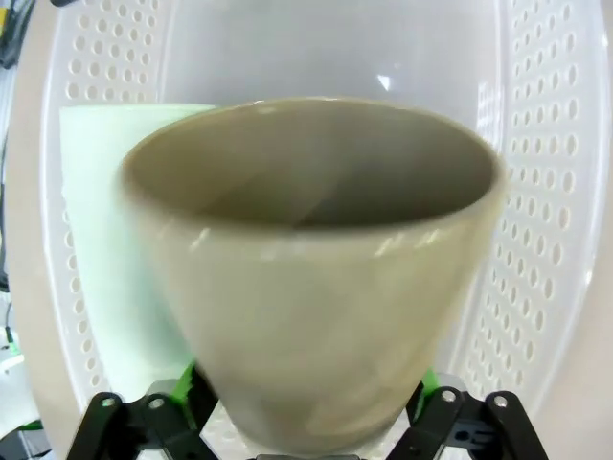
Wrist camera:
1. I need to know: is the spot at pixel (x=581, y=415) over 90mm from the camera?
yep
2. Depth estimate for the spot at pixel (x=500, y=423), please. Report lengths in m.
0.075m
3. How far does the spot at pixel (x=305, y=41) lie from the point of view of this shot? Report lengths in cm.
16.3cm
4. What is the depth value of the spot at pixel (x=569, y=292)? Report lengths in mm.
146mm
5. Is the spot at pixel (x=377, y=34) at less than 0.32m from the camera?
yep
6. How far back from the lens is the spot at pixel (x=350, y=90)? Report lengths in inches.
6.4in
